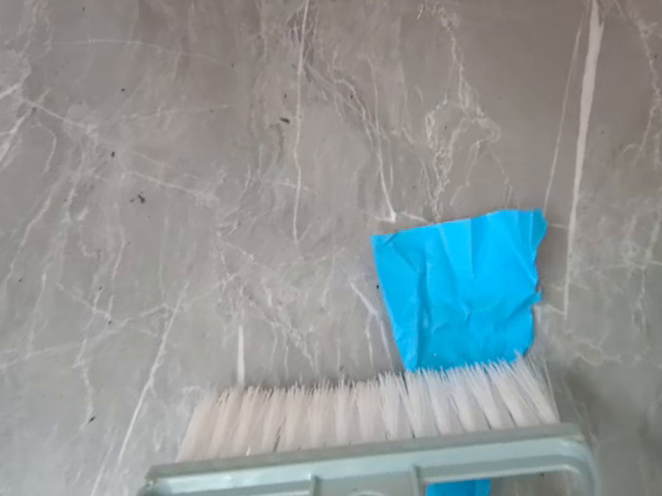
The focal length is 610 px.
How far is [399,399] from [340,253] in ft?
0.221

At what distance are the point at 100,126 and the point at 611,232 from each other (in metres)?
0.196

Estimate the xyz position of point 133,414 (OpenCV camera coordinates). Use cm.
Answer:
(-6.4, 5.2, 20.3)

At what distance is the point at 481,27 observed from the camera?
0.256 m

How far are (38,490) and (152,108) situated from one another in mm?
133

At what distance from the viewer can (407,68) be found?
24.9cm

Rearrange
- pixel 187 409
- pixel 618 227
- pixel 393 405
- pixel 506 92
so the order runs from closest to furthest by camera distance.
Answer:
1. pixel 393 405
2. pixel 187 409
3. pixel 618 227
4. pixel 506 92

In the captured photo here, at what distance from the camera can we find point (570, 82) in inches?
9.70

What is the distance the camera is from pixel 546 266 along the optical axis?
0.219 metres

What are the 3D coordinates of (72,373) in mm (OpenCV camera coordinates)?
(-85, 40, 208)

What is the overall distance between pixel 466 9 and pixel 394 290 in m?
0.121

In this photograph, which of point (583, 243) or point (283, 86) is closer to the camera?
point (583, 243)

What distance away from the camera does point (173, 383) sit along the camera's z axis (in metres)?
0.206

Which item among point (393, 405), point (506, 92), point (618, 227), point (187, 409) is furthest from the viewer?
point (506, 92)

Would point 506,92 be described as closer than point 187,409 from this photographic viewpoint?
No

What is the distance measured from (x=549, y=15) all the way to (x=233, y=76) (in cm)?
13.3

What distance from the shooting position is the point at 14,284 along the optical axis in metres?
0.219

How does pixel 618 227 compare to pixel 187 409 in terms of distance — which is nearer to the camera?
pixel 187 409

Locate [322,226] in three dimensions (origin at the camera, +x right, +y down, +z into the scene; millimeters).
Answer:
(-2, -7, 225)

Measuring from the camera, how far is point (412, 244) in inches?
8.63

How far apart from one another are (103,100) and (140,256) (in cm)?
6.2

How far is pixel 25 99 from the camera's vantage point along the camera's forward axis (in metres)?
0.245

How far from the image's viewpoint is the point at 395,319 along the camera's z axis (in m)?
0.210
